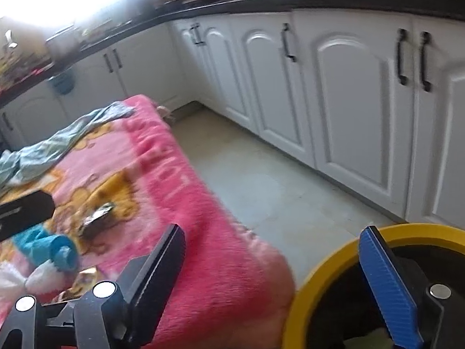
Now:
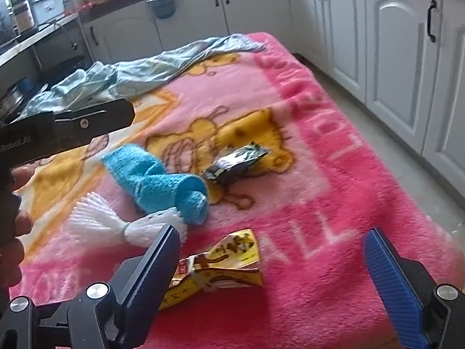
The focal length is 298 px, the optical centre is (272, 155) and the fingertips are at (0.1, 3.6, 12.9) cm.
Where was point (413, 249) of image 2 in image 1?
[216, 262]
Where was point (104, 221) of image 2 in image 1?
[13, 280]
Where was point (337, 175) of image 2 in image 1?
[167, 213]
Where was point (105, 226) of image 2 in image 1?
[14, 283]
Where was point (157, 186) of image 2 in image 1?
[39, 247]
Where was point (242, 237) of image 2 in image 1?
[87, 272]
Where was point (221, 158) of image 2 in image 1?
[87, 218]
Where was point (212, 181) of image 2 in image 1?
[80, 236]
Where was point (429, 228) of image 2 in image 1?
[237, 242]
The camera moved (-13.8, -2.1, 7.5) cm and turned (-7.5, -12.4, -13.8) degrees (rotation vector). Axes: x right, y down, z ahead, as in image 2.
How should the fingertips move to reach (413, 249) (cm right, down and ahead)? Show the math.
Same point in image 1: (216, 262)
Lens distortion: too large to triangulate
Depth ≈ 23.7 cm
Right of the camera ≈ 12.7 cm
Down from the camera ≈ 8.5 cm
Offset = (right, down, depth) - fingertips = (12.7, 8.5, 23.7) - (0.1, 3.6, 12.9) = (12.6, 4.9, 10.8) cm
Would the fingertips close on that exact spot? no
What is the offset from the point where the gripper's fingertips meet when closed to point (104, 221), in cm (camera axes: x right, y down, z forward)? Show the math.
Same point in image 1: (13, 280)
Lens distortion: too large to triangulate
Depth ≈ 27.4 cm
Right of the camera ≈ -17.8 cm
Down from the camera ≈ 7.0 cm
Offset = (right, down, depth) - fingertips = (-17.8, 7.0, 27.4) - (0.1, 3.6, 12.9) = (-17.9, 3.4, 14.5) cm
Would the fingertips close on that exact spot? no
